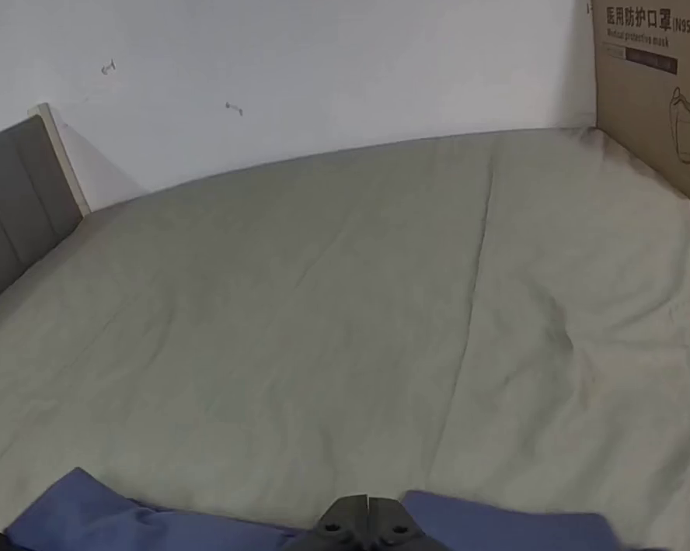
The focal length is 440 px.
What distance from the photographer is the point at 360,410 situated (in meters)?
0.361

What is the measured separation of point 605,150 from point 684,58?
304 millimetres

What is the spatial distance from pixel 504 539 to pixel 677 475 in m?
0.144

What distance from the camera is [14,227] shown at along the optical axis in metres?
0.965

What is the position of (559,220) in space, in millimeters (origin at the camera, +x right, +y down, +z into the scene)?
(304, -84, 584)

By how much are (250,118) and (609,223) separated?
35.70 inches

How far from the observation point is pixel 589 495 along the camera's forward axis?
0.807 feet

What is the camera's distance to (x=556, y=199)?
0.642m

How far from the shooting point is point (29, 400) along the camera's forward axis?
1.543ft

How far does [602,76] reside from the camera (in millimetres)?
898

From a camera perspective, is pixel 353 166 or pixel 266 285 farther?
pixel 353 166

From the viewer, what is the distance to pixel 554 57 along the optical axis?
37.09 inches

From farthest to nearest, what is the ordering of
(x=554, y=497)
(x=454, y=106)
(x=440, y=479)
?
1. (x=454, y=106)
2. (x=440, y=479)
3. (x=554, y=497)

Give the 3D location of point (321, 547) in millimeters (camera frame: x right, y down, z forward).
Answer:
(-5, 55, 78)

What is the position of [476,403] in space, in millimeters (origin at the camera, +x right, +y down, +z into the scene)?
(108, 104, 340)

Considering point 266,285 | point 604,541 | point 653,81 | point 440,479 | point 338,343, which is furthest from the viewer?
point 653,81

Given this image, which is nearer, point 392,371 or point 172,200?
point 392,371

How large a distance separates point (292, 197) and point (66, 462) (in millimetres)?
626

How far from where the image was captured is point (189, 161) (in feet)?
3.916

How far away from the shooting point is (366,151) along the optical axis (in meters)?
1.055

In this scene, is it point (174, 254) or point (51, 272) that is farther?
point (51, 272)

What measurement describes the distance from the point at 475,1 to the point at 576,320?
2.846 feet

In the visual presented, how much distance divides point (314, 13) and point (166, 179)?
2.059 ft
